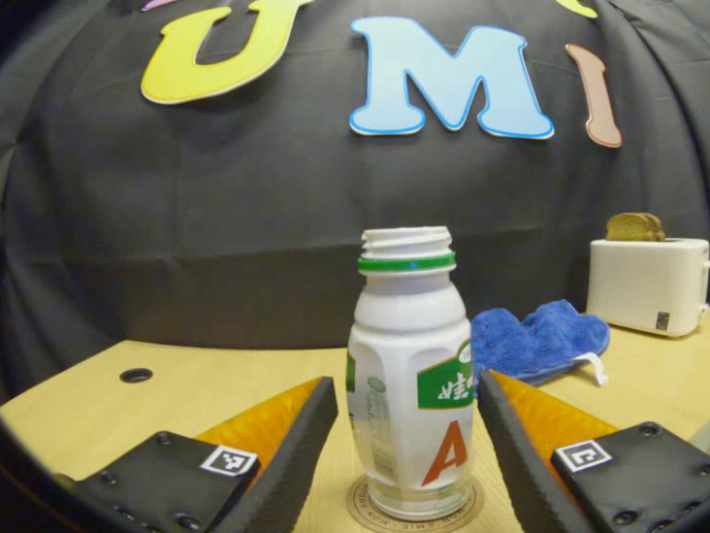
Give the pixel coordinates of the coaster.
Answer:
(413, 527)

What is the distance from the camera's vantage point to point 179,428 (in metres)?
0.262

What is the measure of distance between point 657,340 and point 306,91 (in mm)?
761

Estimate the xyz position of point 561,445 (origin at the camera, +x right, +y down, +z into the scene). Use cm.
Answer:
(6.4, 7.0, 6.9)

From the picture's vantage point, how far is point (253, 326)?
0.492m

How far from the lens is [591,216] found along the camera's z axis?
476 mm

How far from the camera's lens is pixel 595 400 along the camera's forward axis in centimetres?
24.0

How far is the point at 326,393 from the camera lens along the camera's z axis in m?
0.136

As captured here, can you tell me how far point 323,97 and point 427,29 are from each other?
0.272 metres

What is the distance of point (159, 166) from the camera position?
1.448 ft

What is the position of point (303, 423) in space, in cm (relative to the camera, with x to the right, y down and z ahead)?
(-2.2, 6.9, 10.6)

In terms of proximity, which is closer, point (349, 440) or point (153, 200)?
point (349, 440)

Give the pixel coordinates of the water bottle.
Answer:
(411, 377)

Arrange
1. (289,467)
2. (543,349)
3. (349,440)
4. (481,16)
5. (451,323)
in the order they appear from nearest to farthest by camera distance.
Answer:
(289,467) → (451,323) → (349,440) → (543,349) → (481,16)

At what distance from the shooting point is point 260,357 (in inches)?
18.92

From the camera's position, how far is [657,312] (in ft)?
1.060

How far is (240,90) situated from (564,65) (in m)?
0.680

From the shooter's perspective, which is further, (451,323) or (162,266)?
(162,266)

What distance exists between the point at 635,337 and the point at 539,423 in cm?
49.6
